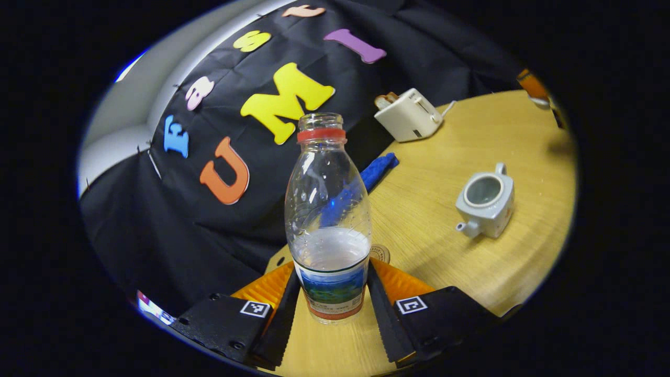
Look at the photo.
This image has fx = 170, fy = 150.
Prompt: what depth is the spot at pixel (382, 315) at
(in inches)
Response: 2.5

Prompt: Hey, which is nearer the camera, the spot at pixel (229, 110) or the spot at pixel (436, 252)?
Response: spot at pixel (436, 252)

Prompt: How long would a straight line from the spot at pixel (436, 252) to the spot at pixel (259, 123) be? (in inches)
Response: 26.4

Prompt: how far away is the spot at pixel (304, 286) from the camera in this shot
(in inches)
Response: 4.0

